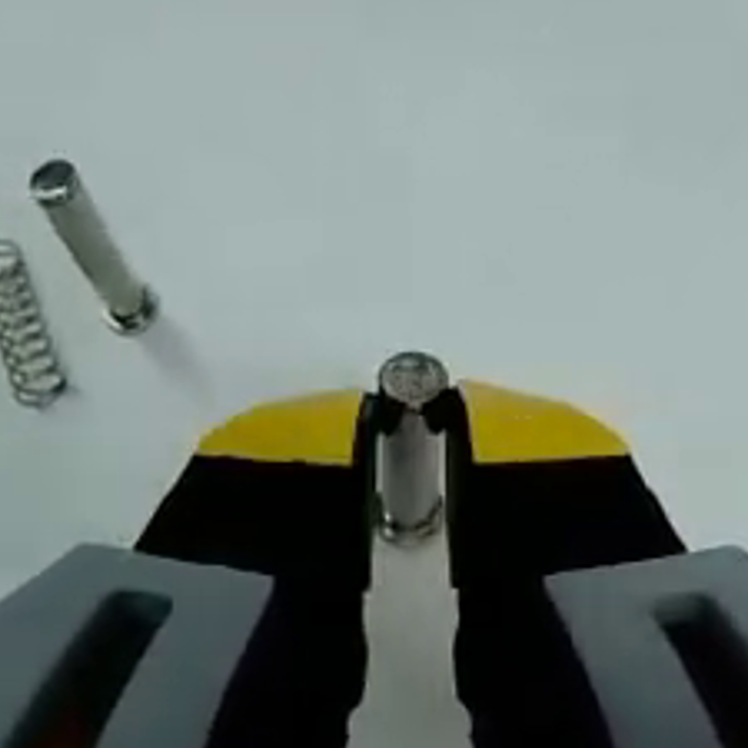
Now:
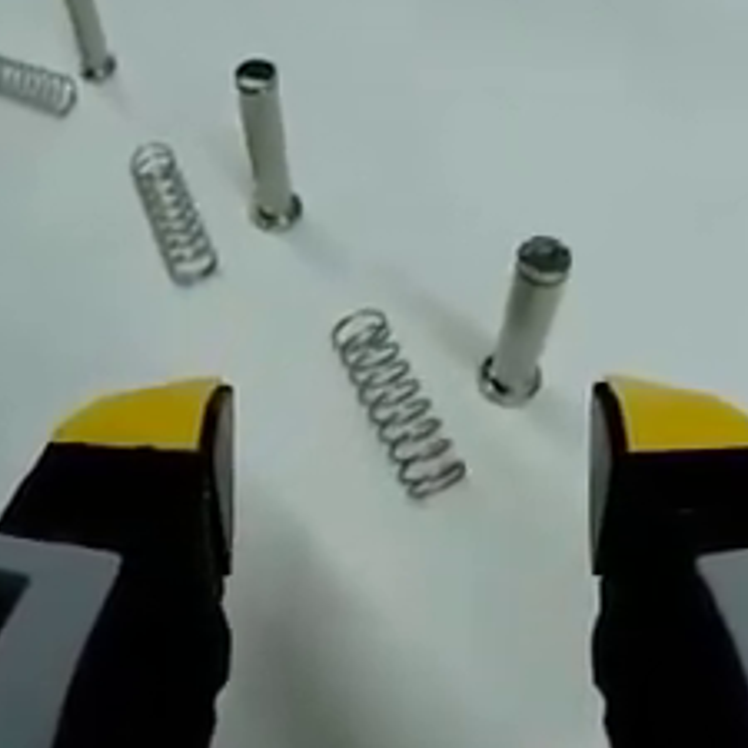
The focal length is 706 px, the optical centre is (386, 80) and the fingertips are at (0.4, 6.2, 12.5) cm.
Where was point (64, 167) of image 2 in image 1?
out of view
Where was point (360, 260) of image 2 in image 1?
[222, 360]
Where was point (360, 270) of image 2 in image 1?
[222, 372]
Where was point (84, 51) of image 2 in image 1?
out of view
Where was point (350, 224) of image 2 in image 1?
[213, 316]
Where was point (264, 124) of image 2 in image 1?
[82, 231]
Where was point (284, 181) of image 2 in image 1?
[128, 280]
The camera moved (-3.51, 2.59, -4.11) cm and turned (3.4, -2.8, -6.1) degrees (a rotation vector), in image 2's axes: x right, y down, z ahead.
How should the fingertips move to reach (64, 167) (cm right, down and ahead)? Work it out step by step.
Same point in image 1: out of view, so can't triangulate
Depth ≈ 24.0 cm
Right of the camera ≈ -11.9 cm
Down from the camera ≈ 3.2 cm
Offset = (right, down, depth) - fingertips = (-11.9, 3.2, 24.0) - (0.4, 6.2, 12.5) = (-12.3, -3.0, 11.5) cm
Is that point where the fingertips would close? no
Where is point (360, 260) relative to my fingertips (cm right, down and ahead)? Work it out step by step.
Same point in image 1: (222, 360)
Lens distortion: too large to triangulate
Depth ≈ 21.3 cm
Right of the camera ≈ -0.8 cm
Down from the camera ≈ 5.6 cm
Offset = (right, down, depth) - fingertips = (-0.8, 5.6, 21.3) - (0.4, 6.2, 12.5) = (-1.2, -0.6, 8.8) cm
Is that point where the fingertips would close? no
